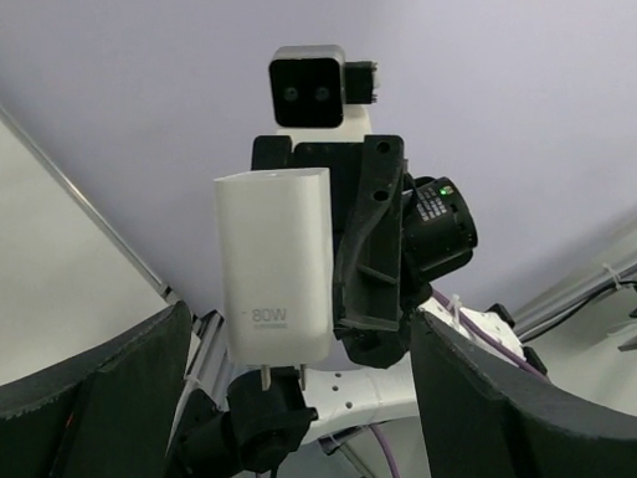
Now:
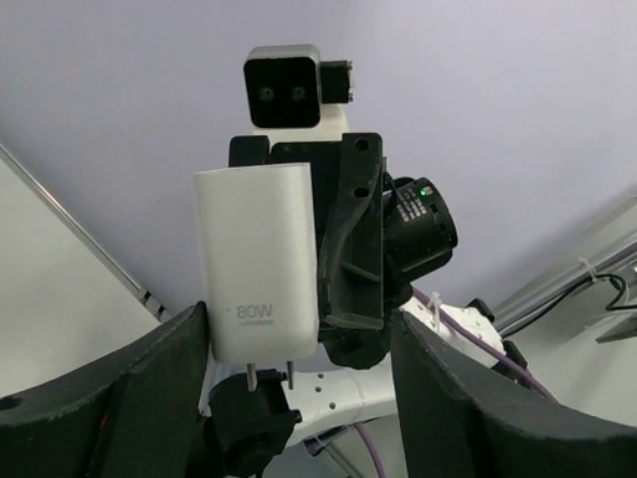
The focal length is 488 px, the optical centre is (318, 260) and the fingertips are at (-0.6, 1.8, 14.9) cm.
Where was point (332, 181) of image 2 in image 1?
[352, 184]
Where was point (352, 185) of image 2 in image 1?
[372, 188]
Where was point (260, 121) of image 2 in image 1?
[283, 120]
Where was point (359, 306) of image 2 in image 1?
[375, 308]
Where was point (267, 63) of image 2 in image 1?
[292, 64]
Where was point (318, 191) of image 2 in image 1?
[337, 194]
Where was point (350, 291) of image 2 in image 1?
[367, 292]
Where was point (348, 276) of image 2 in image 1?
[364, 278]
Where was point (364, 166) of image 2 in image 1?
[385, 169]
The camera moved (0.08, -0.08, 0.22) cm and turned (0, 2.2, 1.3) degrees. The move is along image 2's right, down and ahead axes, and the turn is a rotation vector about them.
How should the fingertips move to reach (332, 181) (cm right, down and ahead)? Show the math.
Same point in image 1: (352, 184)
Lens distortion: small
Without the rotation = (352, 184) rotated by (0, -2.2, -1.3) degrees = (331, 184)
Shift in y = 184 − 181 = 3 px, too small to triangulate
Depth ≈ 25.9 cm
Right of the camera = (x − centre x) × depth / focal length = (332 − 318) × 25.9 / 488 = 0.7 cm
Down from the camera = (y − centre y) × depth / focal length = (181 − 260) × 25.9 / 488 = -4.2 cm
Offset = (right, down, depth) − fingertips = (0.7, -4.2, 25.9) − (-0.6, 1.8, 14.9) = (1.3, -6.0, 11.0) cm
Is that point where the fingertips would close? no
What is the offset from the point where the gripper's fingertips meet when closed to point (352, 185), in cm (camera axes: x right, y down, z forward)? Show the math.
Same point in image 1: (372, 188)
Lens distortion: small
Without the rotation = (372, 188) rotated by (0, -2.2, -1.3) degrees = (351, 187)
Shift in y = 187 − 185 = 2 px, too small to triangulate
Depth ≈ 23.8 cm
Right of the camera = (x − centre x) × depth / focal length = (352 − 318) × 23.8 / 488 = 1.7 cm
Down from the camera = (y − centre y) × depth / focal length = (185 − 260) × 23.8 / 488 = -3.7 cm
Offset = (right, down, depth) − fingertips = (1.7, -3.7, 23.8) − (-0.6, 1.8, 14.9) = (2.3, -5.5, 8.9) cm
Is that point where the fingertips would close? no
